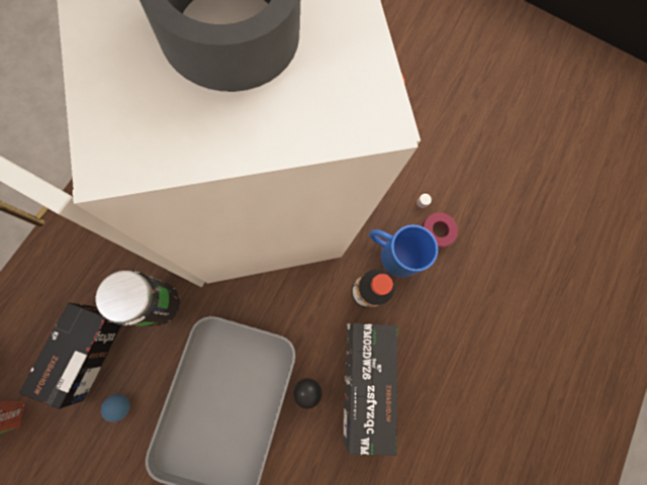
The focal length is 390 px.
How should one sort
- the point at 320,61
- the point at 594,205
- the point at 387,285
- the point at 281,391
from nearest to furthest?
1. the point at 320,61
2. the point at 387,285
3. the point at 281,391
4. the point at 594,205

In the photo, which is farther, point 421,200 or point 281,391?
point 421,200

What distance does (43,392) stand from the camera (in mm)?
557

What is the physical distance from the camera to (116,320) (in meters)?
0.51

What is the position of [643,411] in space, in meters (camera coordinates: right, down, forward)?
(1.075, 0.569, 1.313)

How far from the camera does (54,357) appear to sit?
0.57 meters

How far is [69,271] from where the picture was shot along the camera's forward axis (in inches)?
26.17

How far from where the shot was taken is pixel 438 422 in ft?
2.17

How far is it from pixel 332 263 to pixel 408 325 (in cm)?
17.6

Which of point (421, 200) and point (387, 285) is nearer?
point (387, 285)

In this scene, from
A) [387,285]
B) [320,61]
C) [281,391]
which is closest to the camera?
[320,61]

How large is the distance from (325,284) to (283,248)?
0.19 metres

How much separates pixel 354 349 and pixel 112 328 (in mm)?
386

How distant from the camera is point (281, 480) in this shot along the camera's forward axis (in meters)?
0.62

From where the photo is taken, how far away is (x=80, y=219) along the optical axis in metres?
0.28

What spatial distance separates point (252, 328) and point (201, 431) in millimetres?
180

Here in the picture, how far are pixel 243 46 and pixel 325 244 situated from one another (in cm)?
34.7

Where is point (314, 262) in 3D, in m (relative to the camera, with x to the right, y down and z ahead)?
(-0.015, 0.036, 0.704)

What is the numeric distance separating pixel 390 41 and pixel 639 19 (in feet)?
2.72

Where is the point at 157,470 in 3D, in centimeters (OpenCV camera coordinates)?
(-25.4, 34.9, 59.8)

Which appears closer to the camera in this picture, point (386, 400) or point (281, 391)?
point (386, 400)

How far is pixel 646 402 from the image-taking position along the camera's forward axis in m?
1.32

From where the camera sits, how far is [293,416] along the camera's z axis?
0.64 metres
